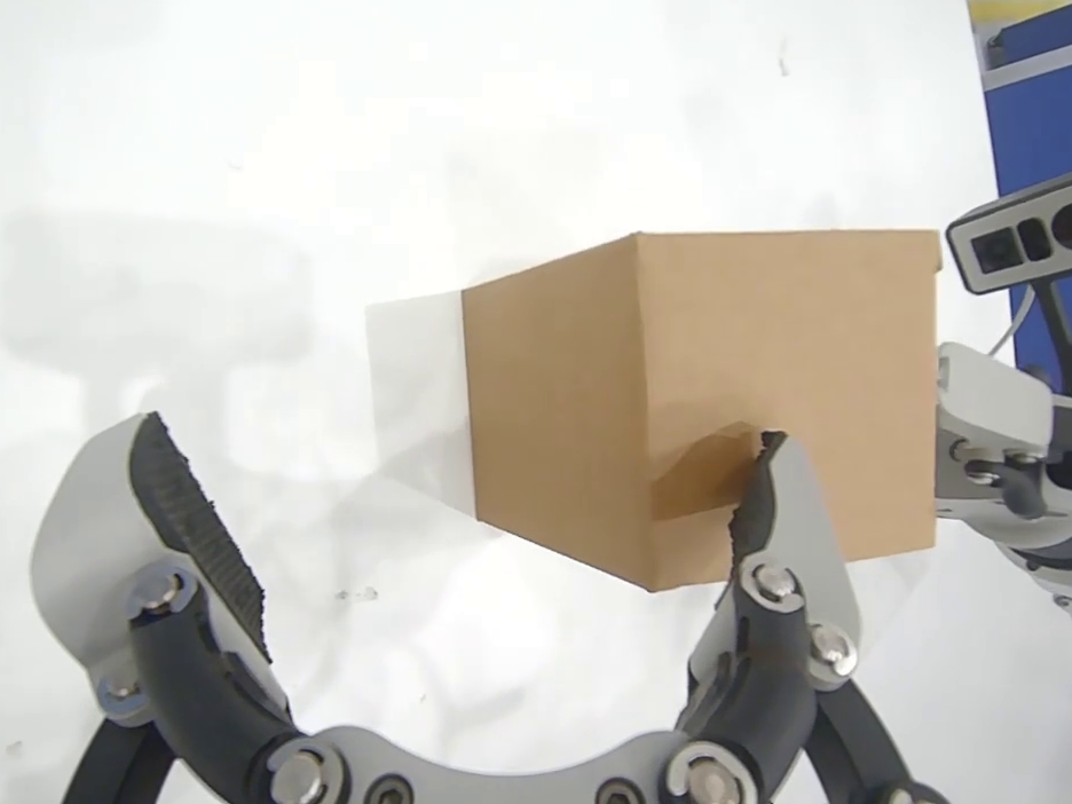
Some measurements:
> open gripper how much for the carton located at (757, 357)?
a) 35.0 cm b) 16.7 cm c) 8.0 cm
c
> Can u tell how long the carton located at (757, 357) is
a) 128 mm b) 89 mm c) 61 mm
a
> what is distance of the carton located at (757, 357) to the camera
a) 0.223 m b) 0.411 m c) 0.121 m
c
